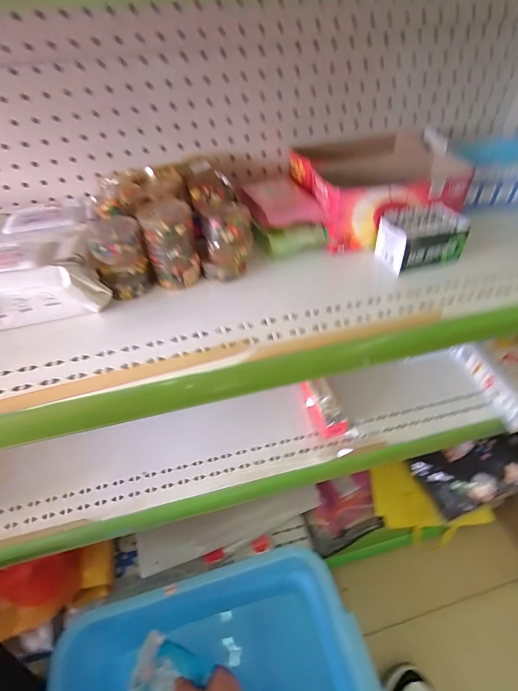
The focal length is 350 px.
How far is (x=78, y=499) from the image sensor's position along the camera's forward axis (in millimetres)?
533

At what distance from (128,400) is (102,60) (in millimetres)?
415

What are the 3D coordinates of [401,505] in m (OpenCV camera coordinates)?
(0.312, 0.351, 0.766)

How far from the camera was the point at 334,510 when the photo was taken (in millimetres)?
774

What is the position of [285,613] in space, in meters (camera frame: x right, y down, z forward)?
(0.061, 0.623, 0.812)

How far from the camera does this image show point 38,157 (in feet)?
1.577

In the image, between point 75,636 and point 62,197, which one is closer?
point 62,197

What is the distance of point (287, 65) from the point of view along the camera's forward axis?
47.0 centimetres

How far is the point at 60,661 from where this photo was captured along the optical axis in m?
0.562

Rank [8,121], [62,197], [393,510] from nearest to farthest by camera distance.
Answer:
[8,121] → [62,197] → [393,510]

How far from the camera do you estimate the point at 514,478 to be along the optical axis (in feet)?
2.331

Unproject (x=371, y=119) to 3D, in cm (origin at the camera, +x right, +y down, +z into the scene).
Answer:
(17.3, -34.8, 53.9)

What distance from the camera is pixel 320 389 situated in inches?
23.95

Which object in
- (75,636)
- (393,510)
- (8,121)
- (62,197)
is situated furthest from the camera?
(393,510)

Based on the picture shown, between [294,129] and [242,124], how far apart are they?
79 mm

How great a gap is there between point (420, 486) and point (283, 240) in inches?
25.25

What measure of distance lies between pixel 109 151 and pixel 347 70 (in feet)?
1.156

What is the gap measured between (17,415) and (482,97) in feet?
2.535

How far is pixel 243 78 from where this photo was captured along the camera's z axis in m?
0.468

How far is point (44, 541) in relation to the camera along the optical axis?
0.497 m

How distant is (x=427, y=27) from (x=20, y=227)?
1.991 feet

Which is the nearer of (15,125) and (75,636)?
(15,125)

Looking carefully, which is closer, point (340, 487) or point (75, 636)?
point (75, 636)
